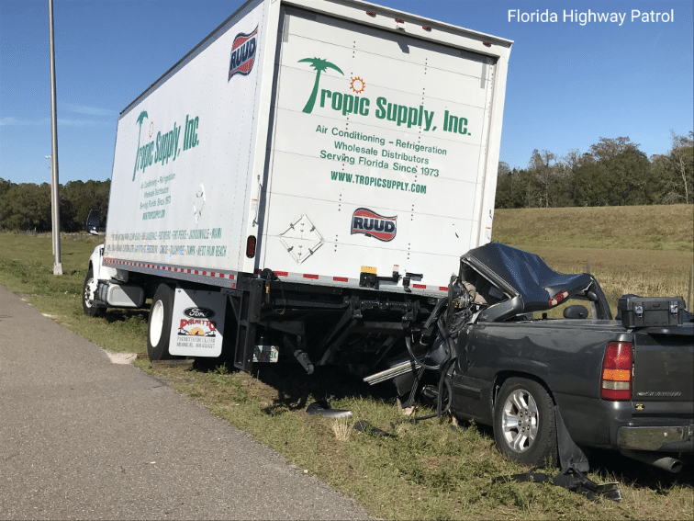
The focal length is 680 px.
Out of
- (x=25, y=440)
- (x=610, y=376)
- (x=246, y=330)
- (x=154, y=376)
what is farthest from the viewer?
(x=154, y=376)

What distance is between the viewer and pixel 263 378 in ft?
29.1

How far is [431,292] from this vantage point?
24.1ft

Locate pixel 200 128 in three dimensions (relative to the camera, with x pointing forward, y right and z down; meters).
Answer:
(8.38, -1.79, -1.62)

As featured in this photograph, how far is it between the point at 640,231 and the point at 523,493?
6774 centimetres

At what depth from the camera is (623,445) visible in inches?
179

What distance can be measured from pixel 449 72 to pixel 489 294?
8.42 feet

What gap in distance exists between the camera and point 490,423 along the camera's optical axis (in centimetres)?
577

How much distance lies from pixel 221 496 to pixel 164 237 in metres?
5.66

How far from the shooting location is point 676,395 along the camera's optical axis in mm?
4633

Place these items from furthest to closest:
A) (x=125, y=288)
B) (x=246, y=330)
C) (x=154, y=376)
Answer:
(x=125, y=288) → (x=154, y=376) → (x=246, y=330)

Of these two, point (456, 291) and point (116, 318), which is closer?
point (456, 291)

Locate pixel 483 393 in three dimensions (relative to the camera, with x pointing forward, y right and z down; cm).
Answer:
(585, 116, 114)

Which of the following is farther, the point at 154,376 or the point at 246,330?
the point at 154,376

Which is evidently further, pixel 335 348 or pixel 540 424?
pixel 335 348

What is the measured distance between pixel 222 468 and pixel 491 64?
17.0ft

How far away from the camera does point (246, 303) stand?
672cm

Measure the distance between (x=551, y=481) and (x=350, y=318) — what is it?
266cm

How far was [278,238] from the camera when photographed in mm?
6738

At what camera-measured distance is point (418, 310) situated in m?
7.11

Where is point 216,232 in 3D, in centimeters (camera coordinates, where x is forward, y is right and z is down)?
(748, -143, -30)

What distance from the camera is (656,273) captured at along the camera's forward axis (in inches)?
1003

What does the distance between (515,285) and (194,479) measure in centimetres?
322
